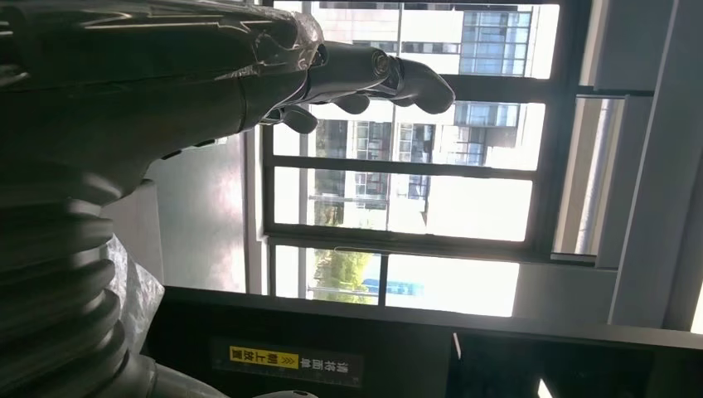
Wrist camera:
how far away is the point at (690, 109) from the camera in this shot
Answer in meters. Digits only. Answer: 1.90
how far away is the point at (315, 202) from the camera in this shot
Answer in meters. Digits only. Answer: 2.75
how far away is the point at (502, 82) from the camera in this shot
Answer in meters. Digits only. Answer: 2.32
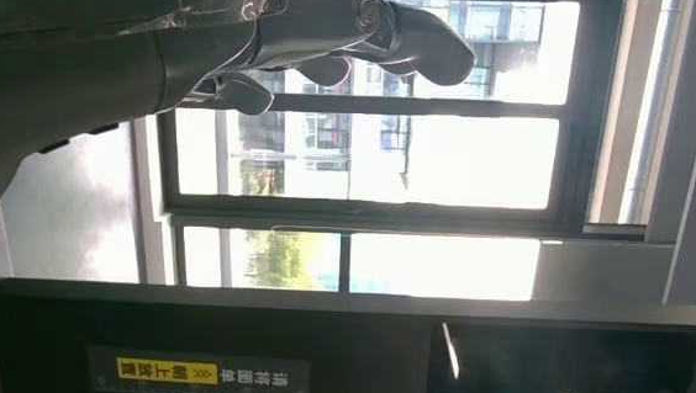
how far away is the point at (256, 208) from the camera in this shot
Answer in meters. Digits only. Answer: 2.74
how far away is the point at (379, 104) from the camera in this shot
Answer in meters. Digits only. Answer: 2.58
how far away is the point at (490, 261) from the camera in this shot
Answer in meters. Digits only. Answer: 2.69
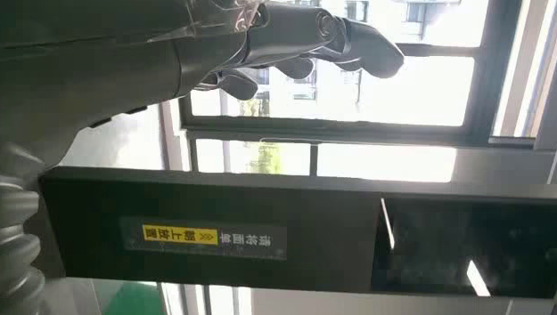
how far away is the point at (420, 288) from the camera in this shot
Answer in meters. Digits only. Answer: 0.43
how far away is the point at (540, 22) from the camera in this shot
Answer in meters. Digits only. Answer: 2.18
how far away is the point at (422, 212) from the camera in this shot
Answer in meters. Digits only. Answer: 0.40
